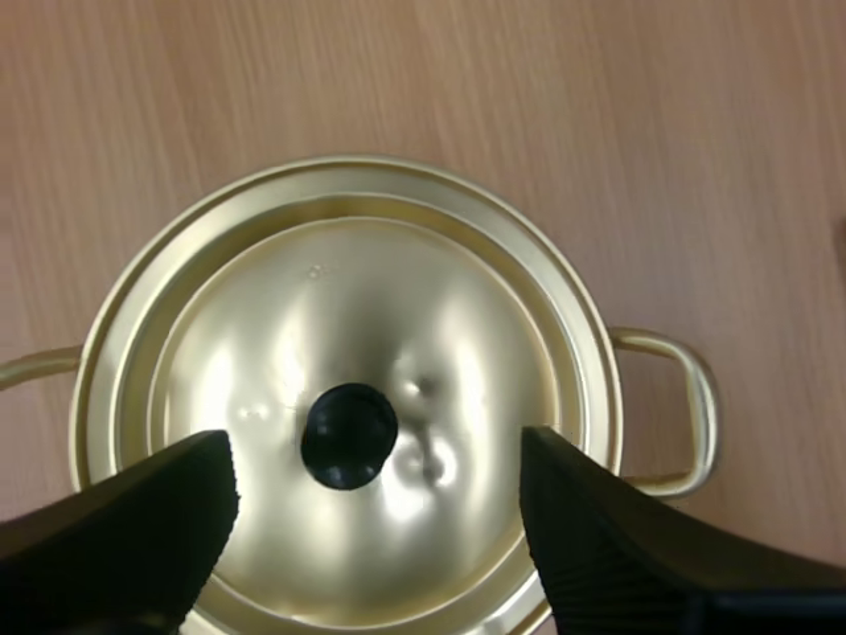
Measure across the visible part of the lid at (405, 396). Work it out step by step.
Physical size: about 16.8 cm
Opposite edges: (77, 396), (617, 396)
Apparent size = 617 - 77 = 540 px
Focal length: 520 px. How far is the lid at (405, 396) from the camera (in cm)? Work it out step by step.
Depth = focal length * physical size / apparent size = 520 * 16.8 / 540 = 16.2 cm
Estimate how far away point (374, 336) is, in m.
0.170
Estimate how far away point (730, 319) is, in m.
0.249
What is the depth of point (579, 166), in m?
0.247
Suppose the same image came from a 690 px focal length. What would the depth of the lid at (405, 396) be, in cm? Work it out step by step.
Depth = focal length * physical size / apparent size = 690 * 16.8 / 540 = 21.5 cm
